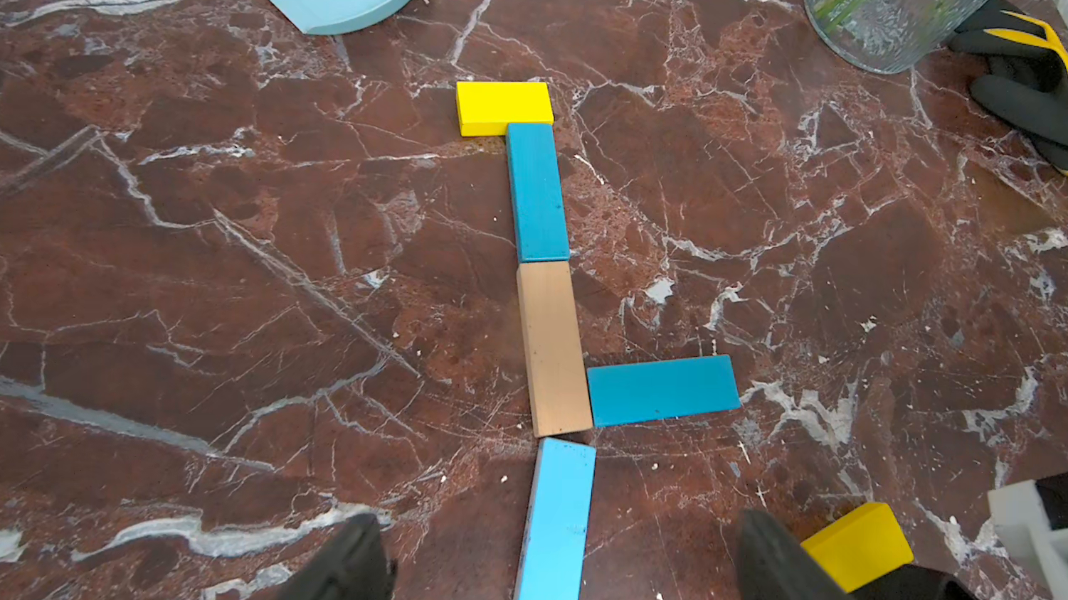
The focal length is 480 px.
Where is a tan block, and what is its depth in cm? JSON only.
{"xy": [559, 397], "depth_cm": 25.6}
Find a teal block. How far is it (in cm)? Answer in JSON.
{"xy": [536, 180], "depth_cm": 29.8}
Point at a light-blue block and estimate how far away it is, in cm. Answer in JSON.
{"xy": [564, 473], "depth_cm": 24.4}
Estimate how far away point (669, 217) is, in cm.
33.0
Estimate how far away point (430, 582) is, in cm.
22.6
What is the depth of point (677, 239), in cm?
32.6
